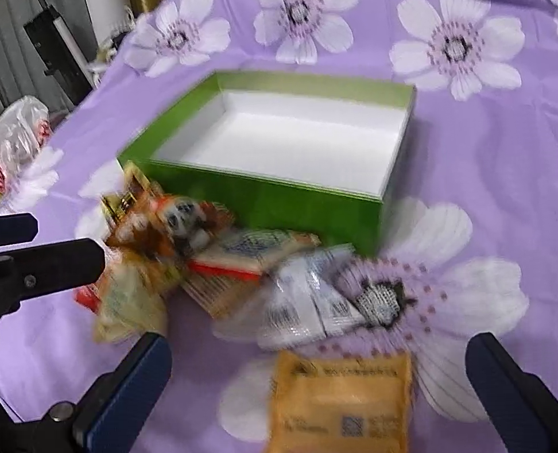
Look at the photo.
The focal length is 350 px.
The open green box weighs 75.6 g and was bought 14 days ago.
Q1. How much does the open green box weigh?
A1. 75.6 g

Q2. What depth does the camera see the spot at pixel <433, 194> at?
A2. Roughly 32.6 cm from the viewpoint.

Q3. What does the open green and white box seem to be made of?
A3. Cardboard or stiff paper

Q4. distance camera the spot at pixel <50, 171>
A4. Roughly 46.0 cm.

Q5. Where along the depth axis is the orange packet at <341, 412>, counting from the camera?
A5. The depth is 17.9 cm.

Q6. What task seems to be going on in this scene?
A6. The robot seems to be picking up small wrapped items, perhaps to put them in the open box.

Q7. please estimate depth for the box at <264, 200>
A7. The box at <264, 200> sits about 28.3 cm away.

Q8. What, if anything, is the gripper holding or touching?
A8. The gripper does not appear to be holding anything.

